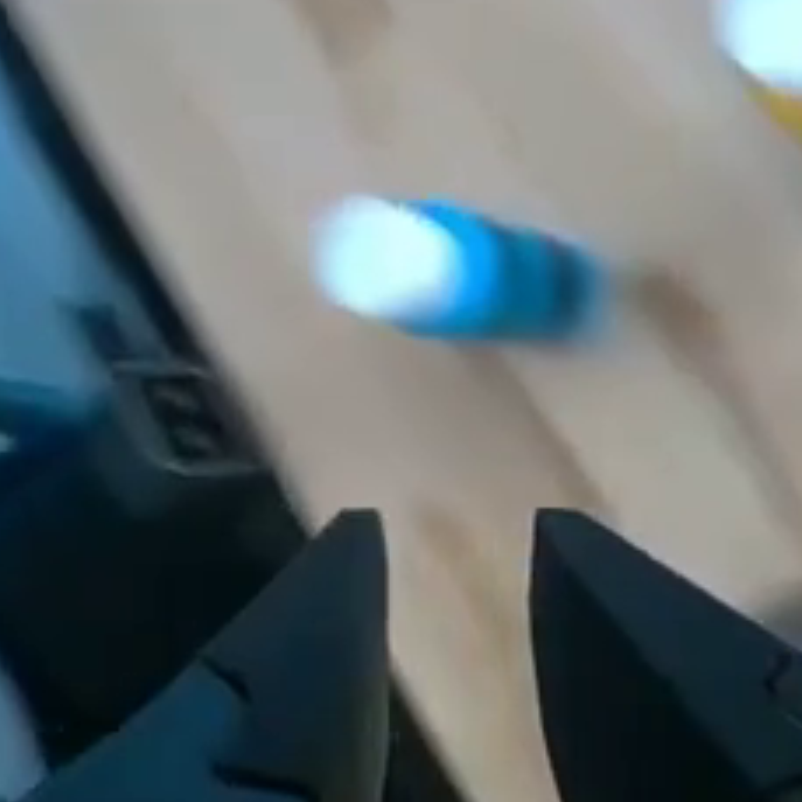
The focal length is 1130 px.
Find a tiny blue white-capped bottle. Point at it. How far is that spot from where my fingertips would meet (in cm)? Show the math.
Where the fingertips would meet: pixel (470, 552), depth ≈ 10.9 cm
Tiny blue white-capped bottle: pixel (439, 271), depth ≈ 27.0 cm
Forward = object depth − fingertip depth = 27.0 − 10.9 = 16.1 cm
Right of the fingertips ≈ 0.8 cm
Down from the fingertips ≈ -4.0 cm
Total distance = √(forward² + right² + down²) = √(16.1² + 0.8² + (-4.0)²) = 16.6 cm
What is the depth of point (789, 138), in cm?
31.0
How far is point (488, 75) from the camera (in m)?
0.36
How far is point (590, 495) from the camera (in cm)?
33.9
